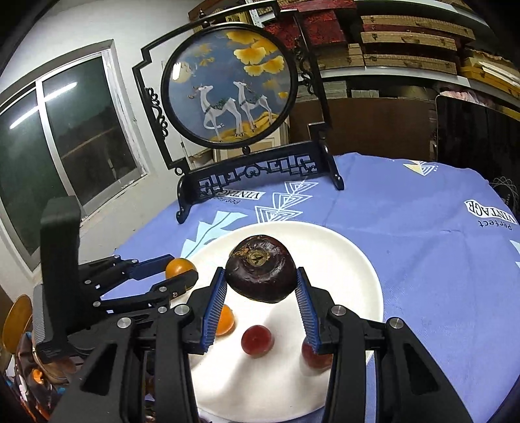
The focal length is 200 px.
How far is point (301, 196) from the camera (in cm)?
41.5
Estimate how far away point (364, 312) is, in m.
0.16
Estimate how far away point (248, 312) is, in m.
0.22
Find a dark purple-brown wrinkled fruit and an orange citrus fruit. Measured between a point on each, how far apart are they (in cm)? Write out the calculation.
Dark purple-brown wrinkled fruit: at (260, 268), depth ≈ 11.2 cm
Orange citrus fruit: at (180, 266), depth ≈ 19.1 cm
Gap across the image ≈ 8.5 cm
Depth gap = 19.1 − 11.2 = 7.9 cm
Total distance = √(gap across the image² + depth gap²) = √(8.5² + 7.9²) = 11.6 cm
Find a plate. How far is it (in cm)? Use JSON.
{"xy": [354, 260], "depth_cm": 21.0}
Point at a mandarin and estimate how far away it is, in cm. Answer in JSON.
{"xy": [225, 320], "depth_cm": 18.8}
